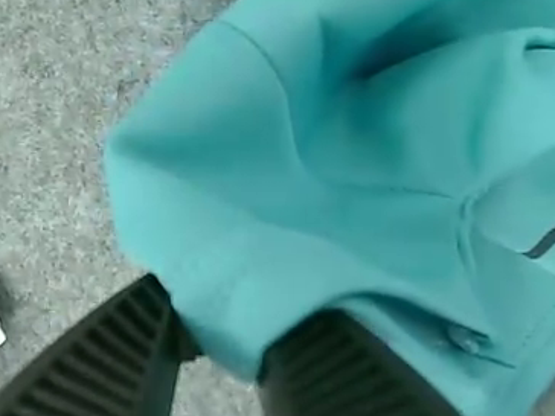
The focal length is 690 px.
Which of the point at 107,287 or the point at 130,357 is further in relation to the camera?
the point at 107,287

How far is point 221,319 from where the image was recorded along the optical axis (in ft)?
0.375

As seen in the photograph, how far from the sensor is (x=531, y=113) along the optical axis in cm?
15.9

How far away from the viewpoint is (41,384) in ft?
0.308

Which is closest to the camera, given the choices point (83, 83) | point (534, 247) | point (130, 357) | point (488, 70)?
point (130, 357)

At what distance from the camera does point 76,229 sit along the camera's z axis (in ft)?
0.736

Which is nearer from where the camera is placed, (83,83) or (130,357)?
(130,357)

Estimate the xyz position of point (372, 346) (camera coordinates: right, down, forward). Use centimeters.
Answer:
(1.4, 2.0, 10.2)

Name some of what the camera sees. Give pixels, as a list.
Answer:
- teal shirt (417, 81)

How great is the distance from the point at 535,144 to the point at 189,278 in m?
0.091

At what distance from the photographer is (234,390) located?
0.236 m

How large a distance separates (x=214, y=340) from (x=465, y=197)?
0.270 ft

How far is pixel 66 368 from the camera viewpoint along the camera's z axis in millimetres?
98

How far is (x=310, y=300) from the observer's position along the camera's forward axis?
11.2 cm

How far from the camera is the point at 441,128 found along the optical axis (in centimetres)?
16.3

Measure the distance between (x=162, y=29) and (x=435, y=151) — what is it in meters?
0.095

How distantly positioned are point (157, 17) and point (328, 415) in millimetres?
150

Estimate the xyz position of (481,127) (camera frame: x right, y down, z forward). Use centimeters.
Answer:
(4.8, -1.9, 16.2)
